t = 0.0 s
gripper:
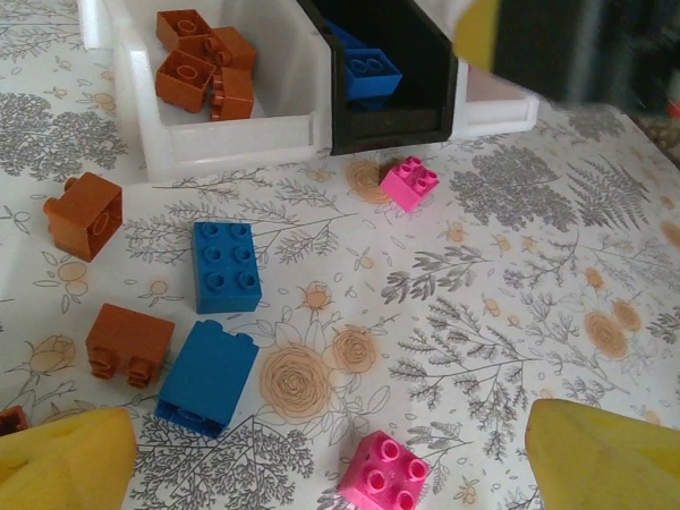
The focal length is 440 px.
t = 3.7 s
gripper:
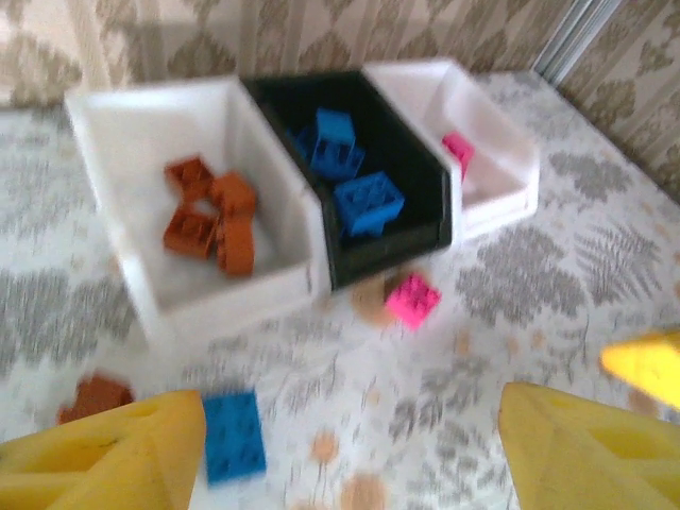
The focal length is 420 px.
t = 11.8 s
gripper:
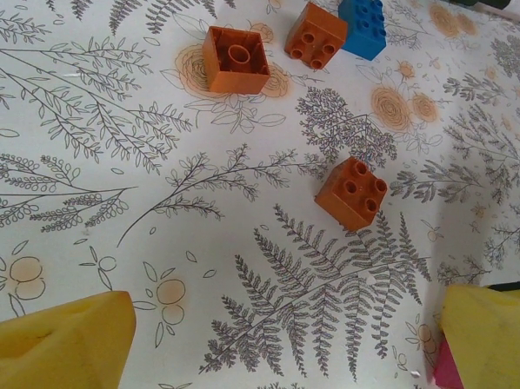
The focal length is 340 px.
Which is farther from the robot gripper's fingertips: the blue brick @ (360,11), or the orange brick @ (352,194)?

the blue brick

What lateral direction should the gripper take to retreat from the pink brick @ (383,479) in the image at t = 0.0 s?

left

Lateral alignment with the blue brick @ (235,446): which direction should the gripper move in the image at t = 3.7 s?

left

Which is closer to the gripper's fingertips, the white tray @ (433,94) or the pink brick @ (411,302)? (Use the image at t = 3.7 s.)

the pink brick

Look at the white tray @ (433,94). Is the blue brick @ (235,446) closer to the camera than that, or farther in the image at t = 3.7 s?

closer

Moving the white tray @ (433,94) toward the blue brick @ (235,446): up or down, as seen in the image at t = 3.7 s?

down

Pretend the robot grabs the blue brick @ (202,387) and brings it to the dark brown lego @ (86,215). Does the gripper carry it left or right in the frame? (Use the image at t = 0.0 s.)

left

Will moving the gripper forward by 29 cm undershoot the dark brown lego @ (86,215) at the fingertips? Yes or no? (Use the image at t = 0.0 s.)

no

